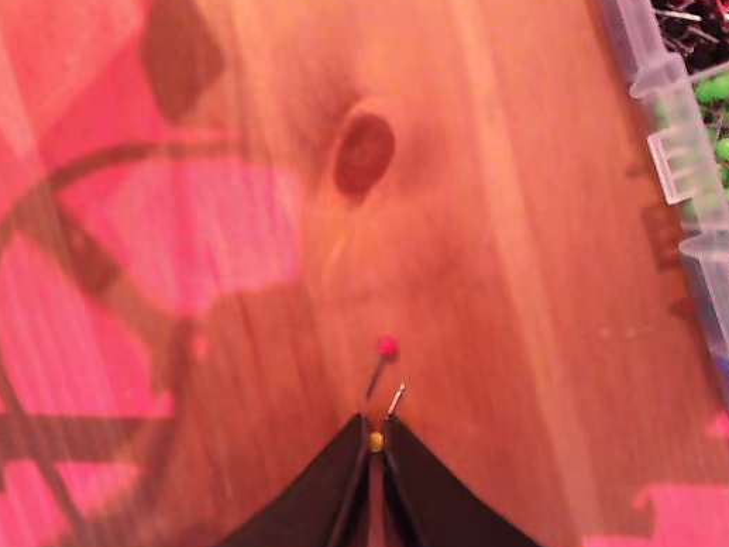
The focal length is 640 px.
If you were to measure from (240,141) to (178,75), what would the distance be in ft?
0.06

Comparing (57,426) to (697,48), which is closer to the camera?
(697,48)

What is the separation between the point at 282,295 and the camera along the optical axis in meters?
0.13

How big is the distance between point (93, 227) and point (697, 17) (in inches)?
4.73

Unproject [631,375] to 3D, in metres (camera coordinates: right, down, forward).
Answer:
(0.053, 0.020, 0.127)

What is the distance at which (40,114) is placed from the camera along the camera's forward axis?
13.2 cm

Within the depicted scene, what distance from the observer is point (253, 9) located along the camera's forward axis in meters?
0.13

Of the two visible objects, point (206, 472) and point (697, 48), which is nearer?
point (697, 48)

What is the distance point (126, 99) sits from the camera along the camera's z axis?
0.429ft

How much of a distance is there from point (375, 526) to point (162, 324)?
6.2 centimetres

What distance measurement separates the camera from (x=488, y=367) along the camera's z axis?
129 mm

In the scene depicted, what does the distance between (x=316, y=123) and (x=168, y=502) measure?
8.6 centimetres

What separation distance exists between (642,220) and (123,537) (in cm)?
12.7

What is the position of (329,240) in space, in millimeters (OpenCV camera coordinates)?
(-7, -7, 130)

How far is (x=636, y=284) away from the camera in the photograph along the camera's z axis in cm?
12.6

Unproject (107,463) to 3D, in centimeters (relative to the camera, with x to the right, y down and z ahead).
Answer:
(-5.6, 4.1, 13.7)

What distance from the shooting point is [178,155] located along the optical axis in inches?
5.15

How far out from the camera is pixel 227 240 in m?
0.13

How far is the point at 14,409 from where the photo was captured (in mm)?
138

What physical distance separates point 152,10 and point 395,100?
0.168ft
